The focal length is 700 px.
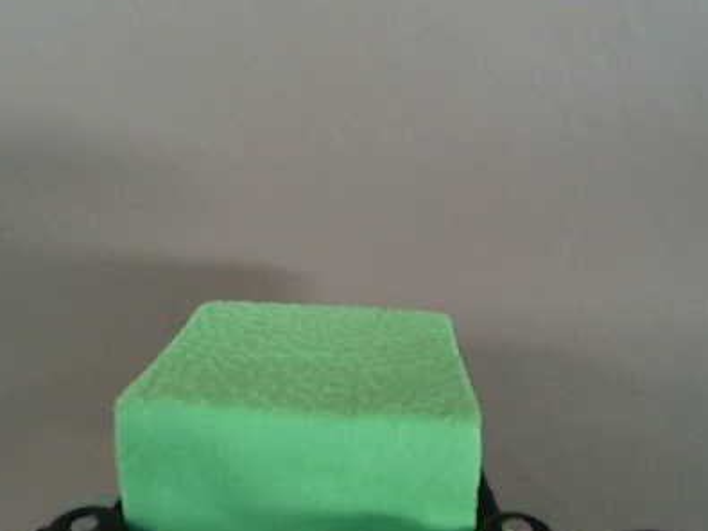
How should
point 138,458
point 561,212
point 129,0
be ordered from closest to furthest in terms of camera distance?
point 138,458
point 129,0
point 561,212

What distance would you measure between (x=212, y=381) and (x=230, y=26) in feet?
0.52

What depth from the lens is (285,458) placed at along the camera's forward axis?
11.1 cm

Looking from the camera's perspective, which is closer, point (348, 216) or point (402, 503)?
point (402, 503)

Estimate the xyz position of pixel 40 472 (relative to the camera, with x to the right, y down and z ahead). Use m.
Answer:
(-0.121, 0.080, 0.274)

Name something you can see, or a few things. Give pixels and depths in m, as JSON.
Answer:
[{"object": "small matte green cube", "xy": [300, 472], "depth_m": 0.112}]

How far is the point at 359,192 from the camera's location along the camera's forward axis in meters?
0.26

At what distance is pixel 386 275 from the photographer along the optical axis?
26.2 centimetres

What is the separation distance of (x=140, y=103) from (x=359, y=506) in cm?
18.0

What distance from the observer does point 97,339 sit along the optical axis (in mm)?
263

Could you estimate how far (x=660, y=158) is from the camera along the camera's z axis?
0.846 feet

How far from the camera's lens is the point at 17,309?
0.850 feet

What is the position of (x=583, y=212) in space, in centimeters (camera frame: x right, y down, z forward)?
(8.7, -2.0, 26.1)

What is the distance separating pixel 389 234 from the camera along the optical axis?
0.26 m

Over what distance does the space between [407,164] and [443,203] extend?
0.066ft

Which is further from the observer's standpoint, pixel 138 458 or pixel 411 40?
pixel 411 40

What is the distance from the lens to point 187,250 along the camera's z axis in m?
0.26

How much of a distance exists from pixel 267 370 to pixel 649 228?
19.2 centimetres
